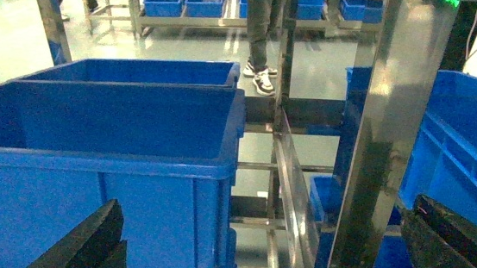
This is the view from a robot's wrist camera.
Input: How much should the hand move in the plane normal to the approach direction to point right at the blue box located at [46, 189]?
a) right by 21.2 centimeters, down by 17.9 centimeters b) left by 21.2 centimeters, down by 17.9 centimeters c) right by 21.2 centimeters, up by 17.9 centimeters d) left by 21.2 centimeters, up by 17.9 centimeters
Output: b
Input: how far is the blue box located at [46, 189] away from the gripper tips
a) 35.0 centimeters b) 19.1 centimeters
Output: a
